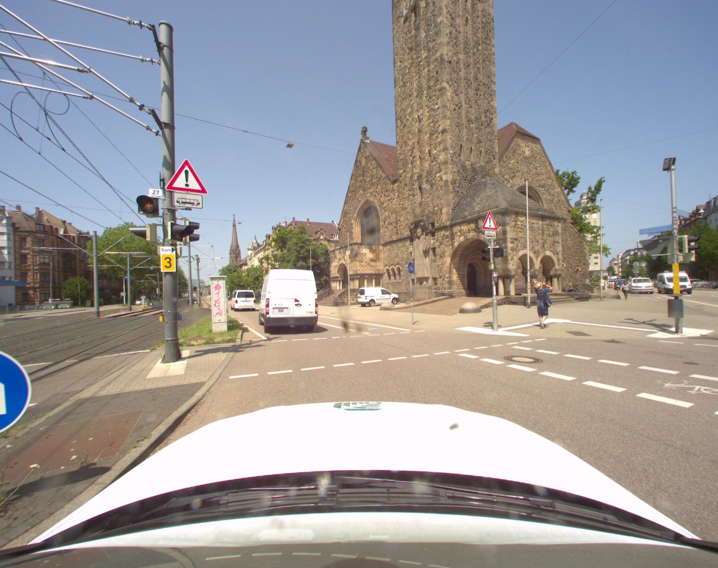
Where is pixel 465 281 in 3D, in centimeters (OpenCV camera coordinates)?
(943, -19, 2667)

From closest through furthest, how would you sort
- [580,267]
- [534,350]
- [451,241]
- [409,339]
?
[534,350], [409,339], [451,241], [580,267]

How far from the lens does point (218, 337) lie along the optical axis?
9.79 m

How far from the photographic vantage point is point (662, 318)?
1296 cm

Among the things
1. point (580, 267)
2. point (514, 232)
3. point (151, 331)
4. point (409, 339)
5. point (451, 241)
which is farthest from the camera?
point (580, 267)

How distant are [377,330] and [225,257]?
27.3 meters

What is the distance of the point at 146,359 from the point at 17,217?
85680mm

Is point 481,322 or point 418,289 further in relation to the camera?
point 418,289

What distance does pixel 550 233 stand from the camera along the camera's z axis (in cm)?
2362

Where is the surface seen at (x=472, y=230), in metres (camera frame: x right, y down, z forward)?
(8.92, -4.14, 23.78)

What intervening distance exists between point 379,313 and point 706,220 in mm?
96032

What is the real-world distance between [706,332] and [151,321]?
2586cm

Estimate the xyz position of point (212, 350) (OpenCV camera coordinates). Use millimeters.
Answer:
(-3927, 1762, 7876)

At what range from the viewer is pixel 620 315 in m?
14.5

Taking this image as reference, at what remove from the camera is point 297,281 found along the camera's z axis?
11128 mm

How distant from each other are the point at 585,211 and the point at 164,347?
71995 millimetres

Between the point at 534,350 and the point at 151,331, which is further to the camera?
the point at 151,331

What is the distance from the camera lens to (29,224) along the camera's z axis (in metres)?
60.1

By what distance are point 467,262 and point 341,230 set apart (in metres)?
22.6

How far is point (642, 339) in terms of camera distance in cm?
945

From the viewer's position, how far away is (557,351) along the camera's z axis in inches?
300

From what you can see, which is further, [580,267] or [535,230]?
[580,267]

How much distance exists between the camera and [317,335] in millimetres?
10768
